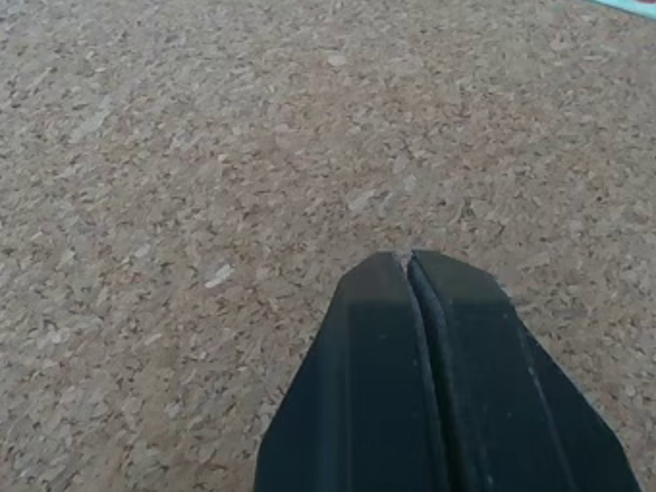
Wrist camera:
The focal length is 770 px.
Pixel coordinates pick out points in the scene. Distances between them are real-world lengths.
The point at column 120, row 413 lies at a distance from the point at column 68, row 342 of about 1.4 centimeters.
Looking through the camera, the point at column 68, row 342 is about 10.4 centimeters away.
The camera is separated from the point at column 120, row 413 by 9.8 centimeters.
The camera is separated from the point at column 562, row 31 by 14.9 centimeters.
